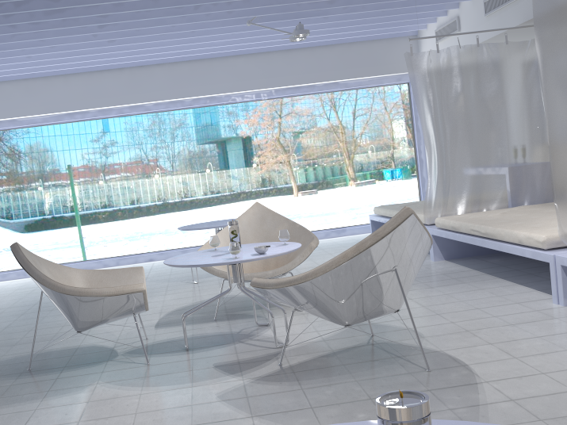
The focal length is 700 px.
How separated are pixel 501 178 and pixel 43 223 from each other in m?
6.83

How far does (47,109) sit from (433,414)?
282 inches

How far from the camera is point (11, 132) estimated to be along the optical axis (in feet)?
33.7

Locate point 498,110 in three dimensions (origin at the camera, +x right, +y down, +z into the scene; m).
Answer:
(1.91, -0.90, 6.38)

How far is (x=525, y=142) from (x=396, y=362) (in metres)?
3.76

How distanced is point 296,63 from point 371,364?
6.14m

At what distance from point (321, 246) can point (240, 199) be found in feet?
8.45

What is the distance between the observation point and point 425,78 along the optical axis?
20.6 ft

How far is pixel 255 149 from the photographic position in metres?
10.7

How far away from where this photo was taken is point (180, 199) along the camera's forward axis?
10617 mm

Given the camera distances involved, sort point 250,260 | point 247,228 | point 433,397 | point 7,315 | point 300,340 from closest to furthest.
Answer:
point 433,397
point 250,260
point 300,340
point 247,228
point 7,315

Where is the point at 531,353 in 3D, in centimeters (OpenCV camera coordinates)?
(116, 66, 332)

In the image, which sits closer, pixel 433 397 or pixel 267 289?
pixel 433 397

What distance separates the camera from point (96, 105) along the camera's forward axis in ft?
28.4

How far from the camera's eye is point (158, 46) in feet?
25.2

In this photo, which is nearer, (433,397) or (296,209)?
(433,397)

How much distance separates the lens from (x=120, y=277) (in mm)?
4504

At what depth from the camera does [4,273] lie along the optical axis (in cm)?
876

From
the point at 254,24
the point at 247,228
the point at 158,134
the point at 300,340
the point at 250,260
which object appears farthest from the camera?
the point at 158,134

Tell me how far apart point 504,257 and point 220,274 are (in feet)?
8.77

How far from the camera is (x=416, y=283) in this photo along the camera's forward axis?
212 inches

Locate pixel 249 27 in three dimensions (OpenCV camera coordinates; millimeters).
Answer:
(-362, -1942, 7445)

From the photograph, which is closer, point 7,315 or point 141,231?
point 7,315
